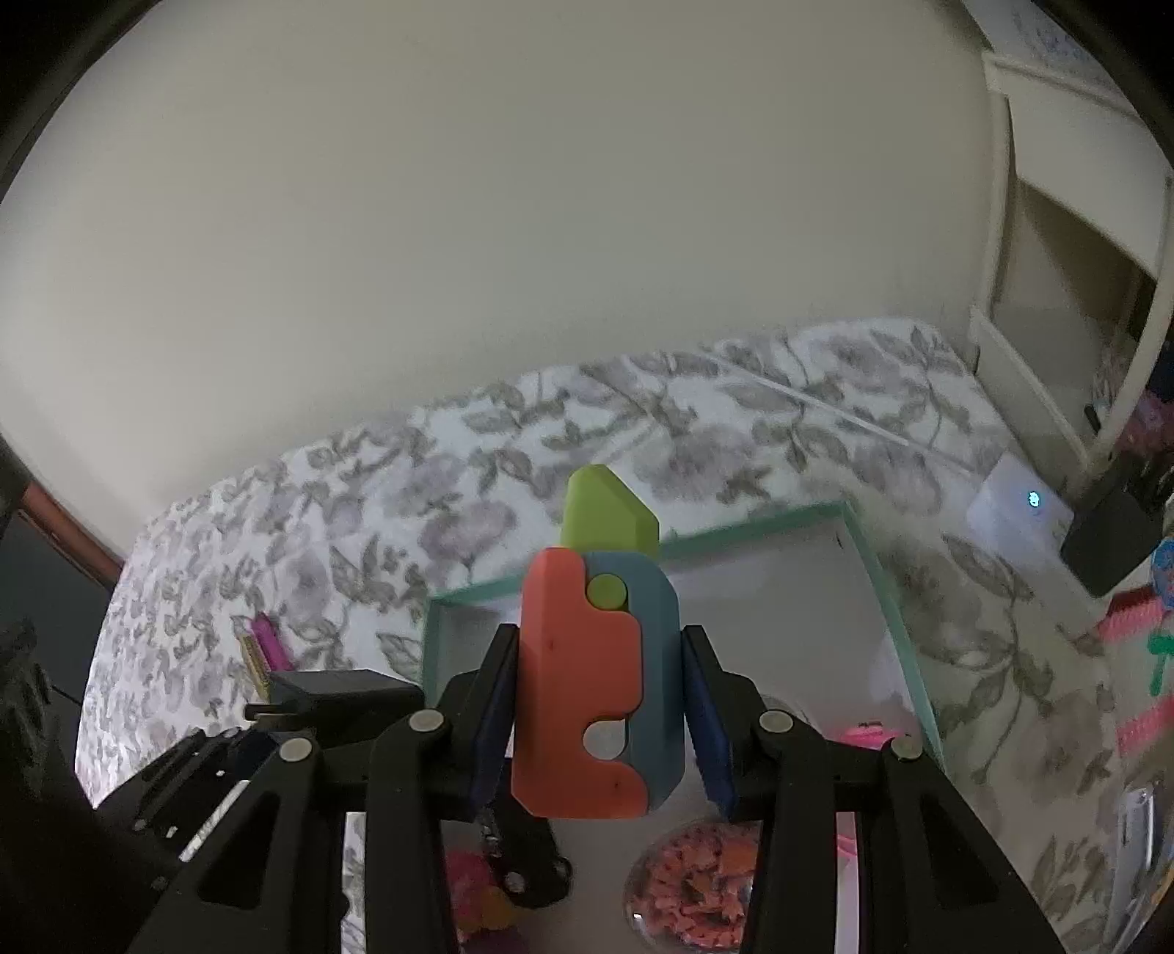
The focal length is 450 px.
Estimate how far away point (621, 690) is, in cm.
10.0
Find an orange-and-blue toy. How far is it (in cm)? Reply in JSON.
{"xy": [601, 610], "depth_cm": 11.0}
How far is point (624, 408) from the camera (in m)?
0.33
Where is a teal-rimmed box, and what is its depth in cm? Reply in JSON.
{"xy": [679, 548], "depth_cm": 22.4}
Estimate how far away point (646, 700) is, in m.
0.10
